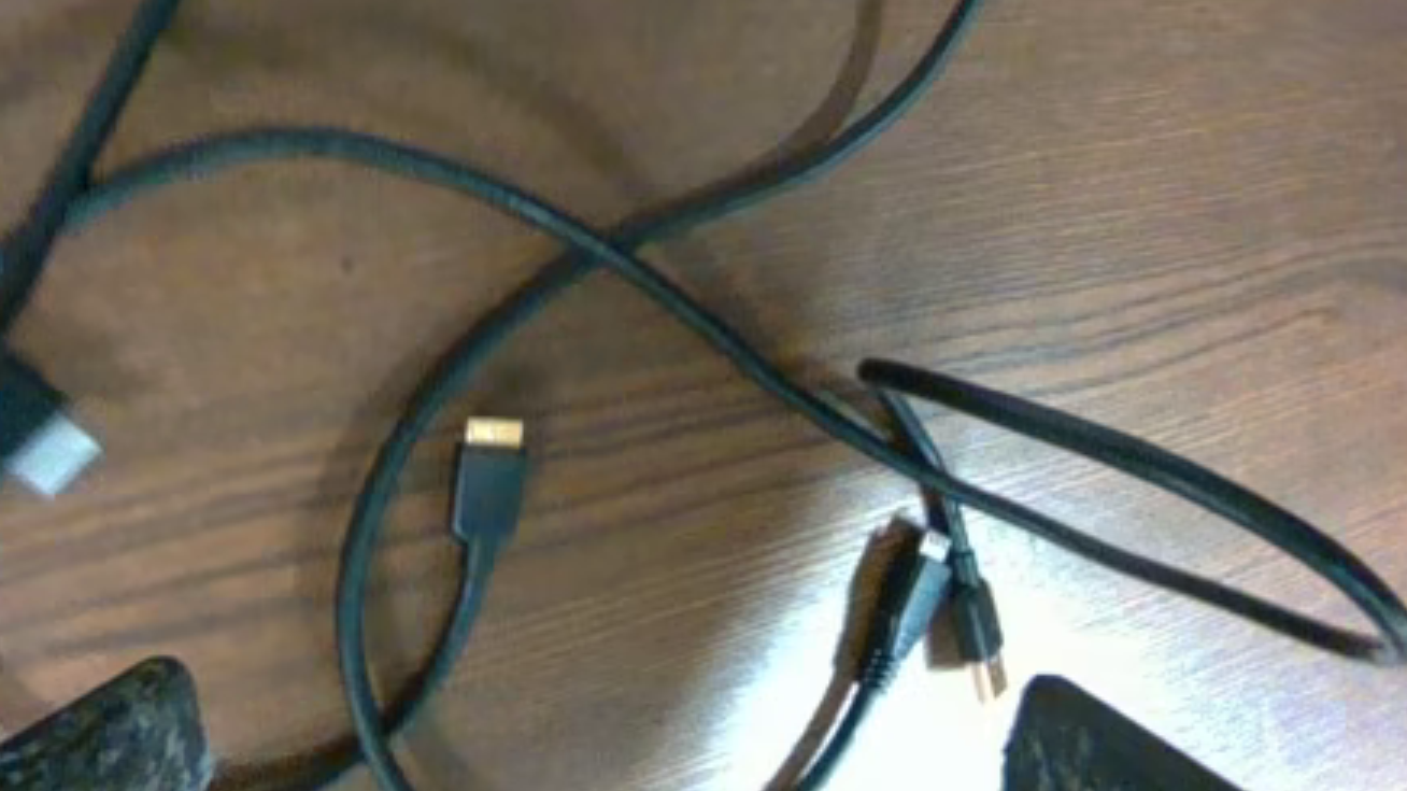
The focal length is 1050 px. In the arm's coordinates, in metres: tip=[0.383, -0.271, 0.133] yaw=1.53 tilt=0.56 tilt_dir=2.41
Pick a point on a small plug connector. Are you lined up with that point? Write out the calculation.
Small plug connector: pixel (921, 579)
Spot straight below the gripper: (375, 489)
Error right in the picture ≈ 0.140 m
Error up in the picture ≈ -0.030 m
Picture right, in the arm's axes = (cos(yaw), sin(yaw)) = (cos(1.53), sin(1.53)) = (0.041, 0.999)
Picture up, in the arm's axes = (-sin(yaw), cos(yaw)) = (-0.999, 0.041)
Move = error right × picture right + error up × picture up = 0.140 × (0.041, 0.999) + (-0.030) × (-0.999, 0.041) = (0.036, 0.139) m
Goal = tip + move = (0.383, -0.271) + (0.036, 0.139) = (0.419, -0.132) m
Distance to move = √(0.036² + 0.139²) = 0.144 m
Lined up (within 0.02 m)? 0.144 ≥ 0.02, so no
